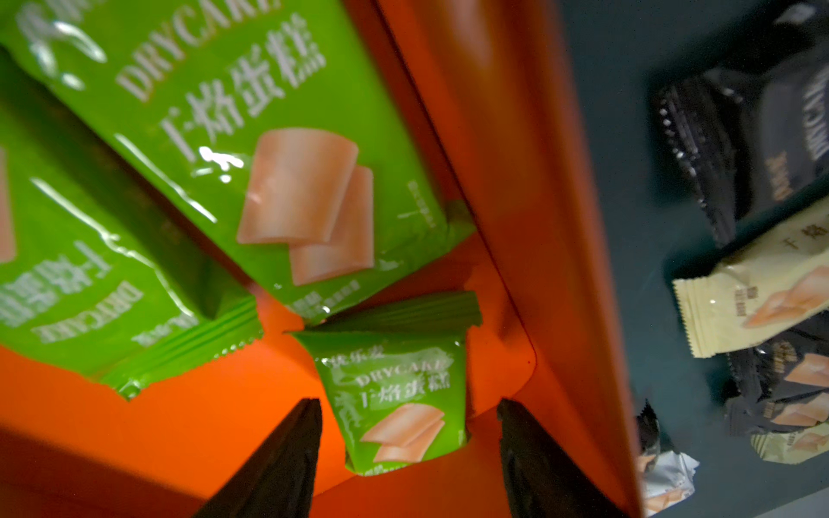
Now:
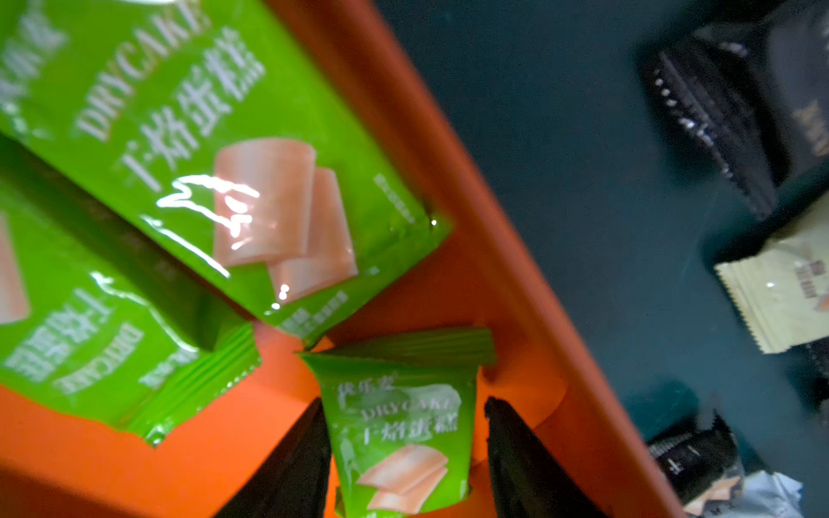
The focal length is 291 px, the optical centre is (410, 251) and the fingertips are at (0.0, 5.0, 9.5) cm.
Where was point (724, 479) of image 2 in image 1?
[644, 456]
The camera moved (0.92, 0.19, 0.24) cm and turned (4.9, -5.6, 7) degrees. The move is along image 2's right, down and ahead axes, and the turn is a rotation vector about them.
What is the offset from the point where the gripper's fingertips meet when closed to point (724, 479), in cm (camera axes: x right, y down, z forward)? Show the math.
Match in image 1: (644, 456)
Lens distortion: small, but non-square pixels can throw off triangulation
Estimated depth: about 12.1 cm
Right of the camera: about 13.1 cm
Down from the camera: about 8.9 cm
From the fingertips = (right, down, depth) - fingertips = (13.1, 8.9, 12.1) - (0.0, 5.0, 9.5) = (13.1, 3.9, 2.6) cm
Would closing now pinch that exact spot? no
